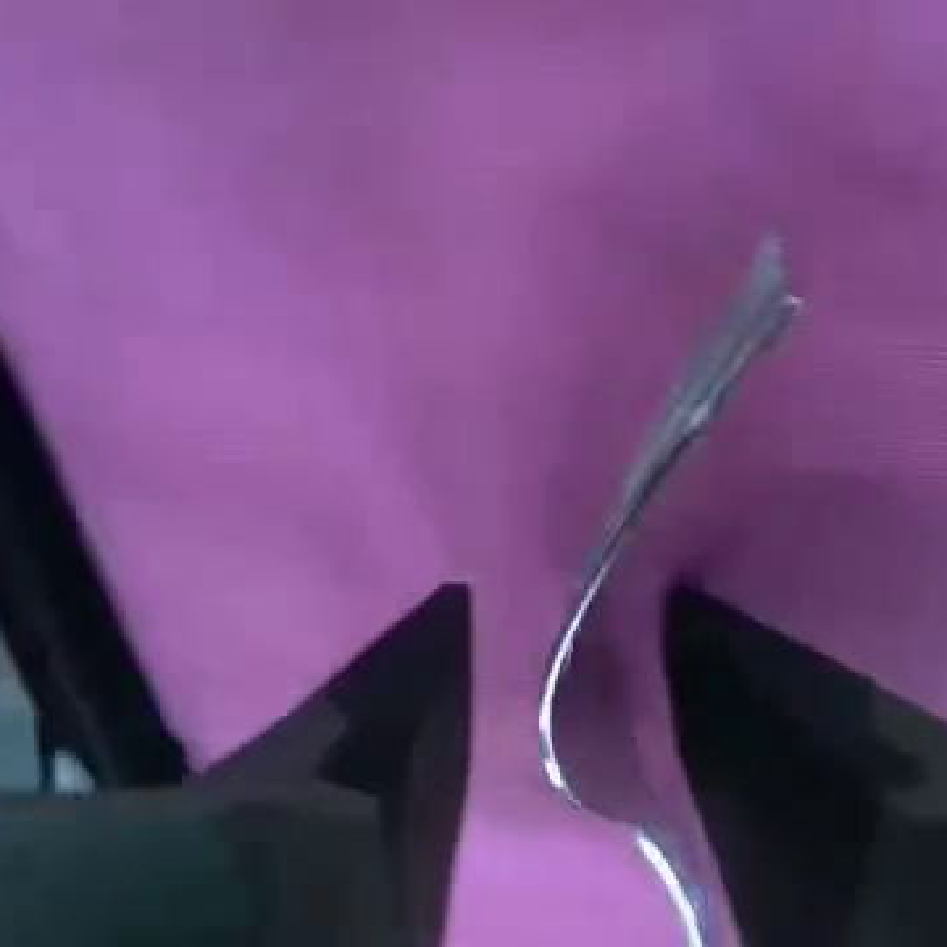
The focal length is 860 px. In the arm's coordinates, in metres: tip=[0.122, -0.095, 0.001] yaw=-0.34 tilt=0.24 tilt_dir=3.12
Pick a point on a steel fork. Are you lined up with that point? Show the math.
Steel fork: pixel (669, 461)
Where the gripper would land: (587, 614)
Gap right in the image ~ 0.010 m
Gap up in the image ~ 0.024 m
Image right, in the arm's axes = (cos(yaw), sin(yaw)) = (cos(-0.34), sin(-0.34)) = (0.943, -0.333)
Image up, in the arm's axes = (-sin(yaw), cos(yaw)) = (0.333, 0.943)
Move = gap right * image right + gap up * image up = 0.010 * (0.943, -0.333) + 0.024 * (0.333, 0.943) = (0.017, 0.019) m
New position = tip + move = (0.122, -0.095) + (0.017, 0.019) = (0.139, -0.076) m
Distance to move = sqrt(0.017**2 + 0.019**2) = 0.025 m
Lined up (within 0.02 m)? 0.025 >= 0.02, so no
